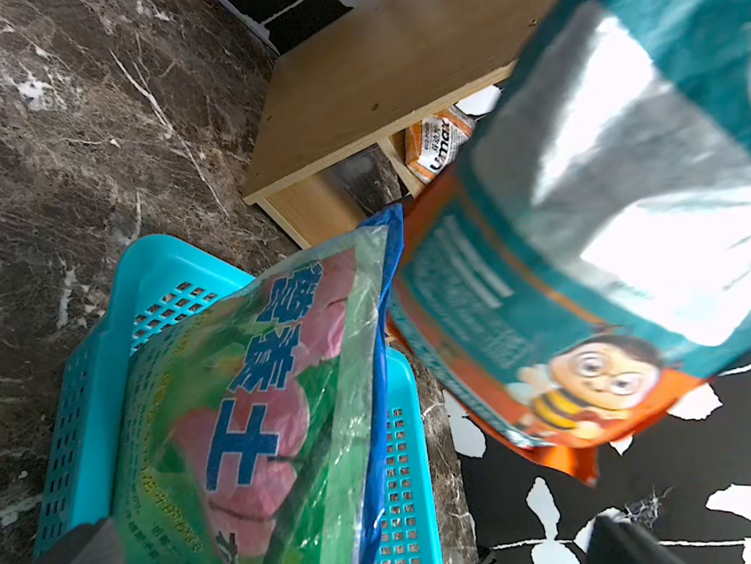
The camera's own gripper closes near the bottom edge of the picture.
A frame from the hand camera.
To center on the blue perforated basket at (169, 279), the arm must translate left.
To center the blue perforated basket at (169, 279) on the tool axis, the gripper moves 4.2 in to the left and 1.6 in down.
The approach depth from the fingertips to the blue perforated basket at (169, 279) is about 7.1 in.
